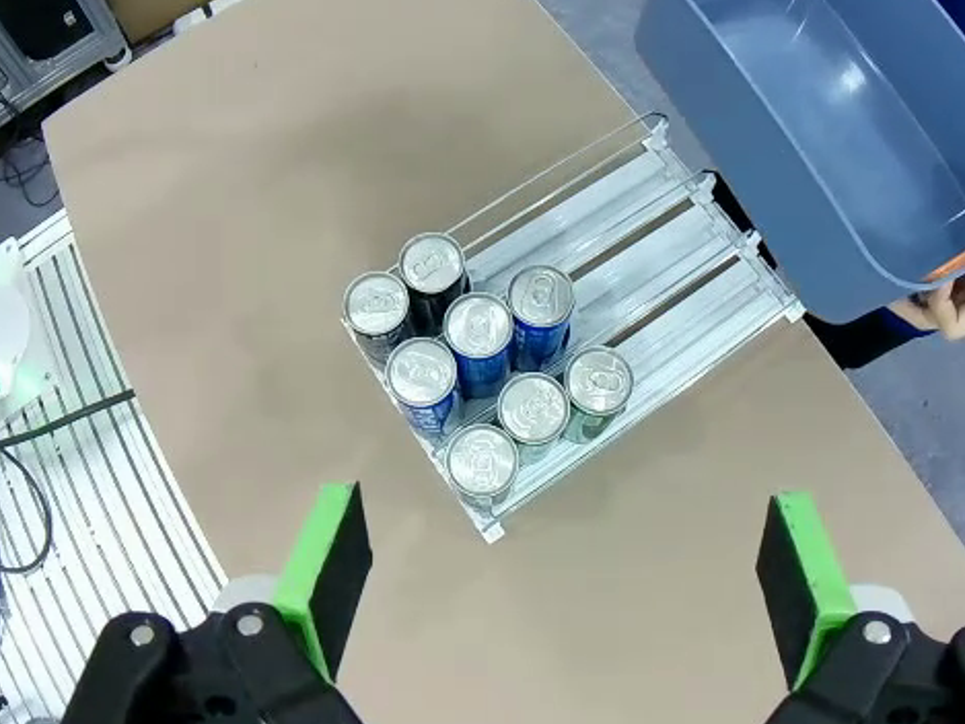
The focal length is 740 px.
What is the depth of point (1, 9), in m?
1.54
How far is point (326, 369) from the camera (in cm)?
66.7
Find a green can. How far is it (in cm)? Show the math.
Location: (601, 379)
Edges: (568, 395), (628, 395)
Size in pixels = 628 − 568 = 60 px
Real size ≈ 4.3 cm
Depth = focal length × real size / size in pixels = 740 × 4.3 / 60 = 53.0 cm
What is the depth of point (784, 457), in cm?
66.7
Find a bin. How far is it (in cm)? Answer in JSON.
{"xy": [856, 126], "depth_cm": 52.9}
